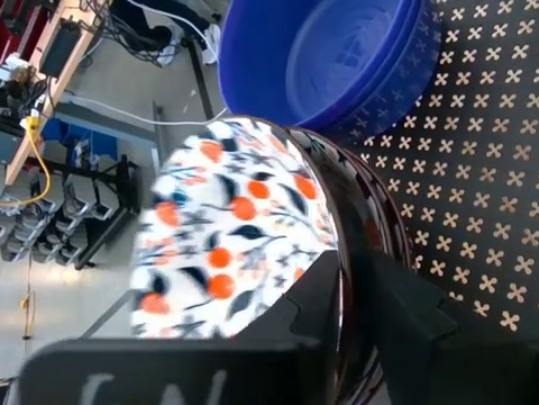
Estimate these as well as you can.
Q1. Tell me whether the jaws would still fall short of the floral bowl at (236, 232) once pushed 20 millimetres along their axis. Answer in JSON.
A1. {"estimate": true}

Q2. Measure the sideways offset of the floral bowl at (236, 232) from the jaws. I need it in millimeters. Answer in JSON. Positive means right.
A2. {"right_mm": -45}

